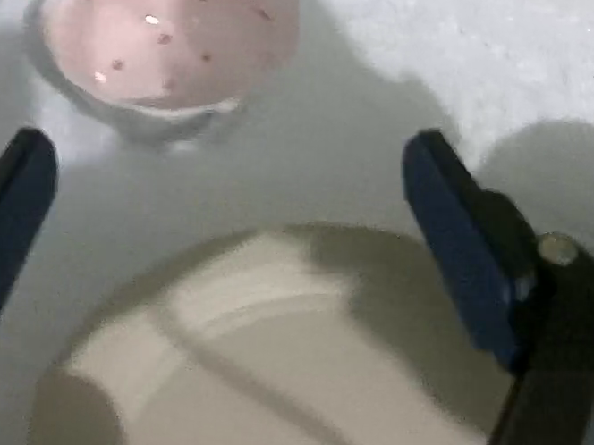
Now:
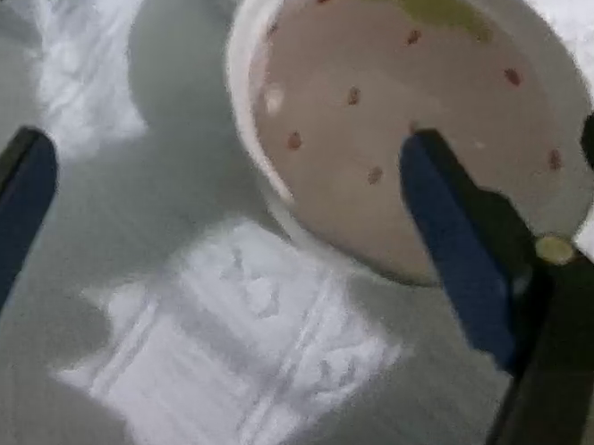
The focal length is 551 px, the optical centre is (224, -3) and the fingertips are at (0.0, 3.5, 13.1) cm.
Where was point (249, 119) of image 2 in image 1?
[76, 51]
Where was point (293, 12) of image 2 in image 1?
out of view
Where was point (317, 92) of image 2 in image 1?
[134, 34]
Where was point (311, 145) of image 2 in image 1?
[132, 66]
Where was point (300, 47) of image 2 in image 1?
[115, 5]
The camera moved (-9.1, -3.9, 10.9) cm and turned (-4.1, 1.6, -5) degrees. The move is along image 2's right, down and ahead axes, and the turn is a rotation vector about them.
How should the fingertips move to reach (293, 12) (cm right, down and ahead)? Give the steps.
In image 1: out of view, so can't triangulate
Depth ≈ 17.7 cm
Right of the camera = (x − centre x) × depth ÷ focal length = (293 − 224) × 17.7 ÷ 551 = 2.2 cm
Down from the camera = (y − centre y) × depth ÷ focal length = (12 − (-3)) × 17.7 ÷ 551 = 0.5 cm
From the fingertips = (right, down, depth) − fingertips = (2.2, 0.5, 17.7) − (0.0, 3.5, 13.1) = (2.2, -3.0, 4.6) cm
Between the fingers? no
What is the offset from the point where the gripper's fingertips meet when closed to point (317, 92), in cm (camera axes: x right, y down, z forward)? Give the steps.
In image 1: (134, 34)
Lens distortion: small
Without the rotation = (134, 34) rotated by (4.1, -1.6, 5) degrees = (117, -14)
Shift in x = 117 − 317 = -200 px
Pixels from centre = 117 − 224 = -107 px
Depth = (focal length × move right − pixels from centre × move ahead) ÷ shift = (551 × (-9.1) − (-107) × 10.9) ÷ (-200) = (-5014.1 − (-1166.3)) ÷ (-200) = -3847.8 ÷ (-200) = 19.2 cm
Right of the camera = (x − centre x) × depth ÷ focal length = (317 − 224) × 19.2 ÷ 551 = 3.2 cm
Down from the camera = (y − centre y) × depth ÷ focal length = (92 − (-3)) × 19.2 ÷ 551 = 3.3 cm
From the fingertips = (right, down, depth) − fingertips = (3.2, 3.3, 19.2) − (0.0, 3.5, 13.1) = (3.2, -0.2, 6.1) cm
Between the fingers? no
